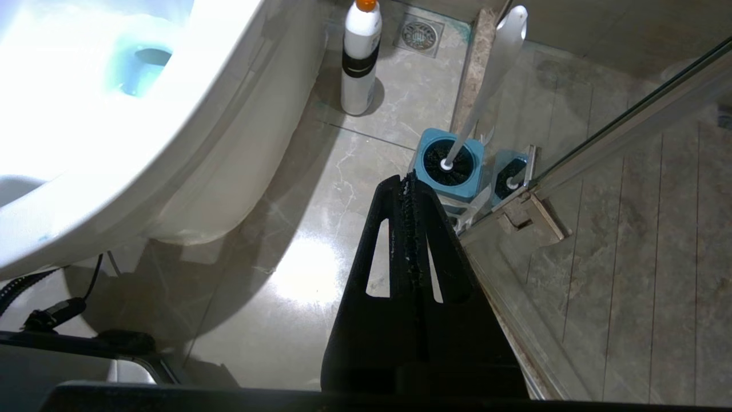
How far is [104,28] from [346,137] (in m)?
0.411

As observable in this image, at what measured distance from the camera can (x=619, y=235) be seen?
714mm

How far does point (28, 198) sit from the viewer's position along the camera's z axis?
275 millimetres

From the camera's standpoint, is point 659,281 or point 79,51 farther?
point 659,281

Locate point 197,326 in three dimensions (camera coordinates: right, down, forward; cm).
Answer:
(-28.5, 20.8, 62.5)

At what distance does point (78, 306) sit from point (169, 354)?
6.28 inches

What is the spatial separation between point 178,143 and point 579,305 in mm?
694

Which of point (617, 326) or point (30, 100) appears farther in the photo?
point (617, 326)

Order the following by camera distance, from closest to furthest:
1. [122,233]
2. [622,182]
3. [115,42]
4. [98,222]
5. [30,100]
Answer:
1. [98,222]
2. [122,233]
3. [30,100]
4. [115,42]
5. [622,182]

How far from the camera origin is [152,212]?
36.3cm

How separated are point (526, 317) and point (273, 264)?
461mm

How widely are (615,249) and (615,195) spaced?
0.363 ft

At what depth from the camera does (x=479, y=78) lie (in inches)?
30.23

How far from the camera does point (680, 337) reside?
0.668 m

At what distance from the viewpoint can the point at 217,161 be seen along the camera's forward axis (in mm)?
517

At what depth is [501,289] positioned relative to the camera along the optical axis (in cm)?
65.9

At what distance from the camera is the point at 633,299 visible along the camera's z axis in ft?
2.236

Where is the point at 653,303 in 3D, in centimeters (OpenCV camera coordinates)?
(53.5, 18.7, 68.2)

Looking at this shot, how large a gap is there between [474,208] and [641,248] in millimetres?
411

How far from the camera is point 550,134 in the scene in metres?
0.767

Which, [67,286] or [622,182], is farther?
[622,182]

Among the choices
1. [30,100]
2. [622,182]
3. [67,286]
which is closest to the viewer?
[30,100]

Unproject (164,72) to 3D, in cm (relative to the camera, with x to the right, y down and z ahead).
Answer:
(-17.2, -11.1, 31.6)
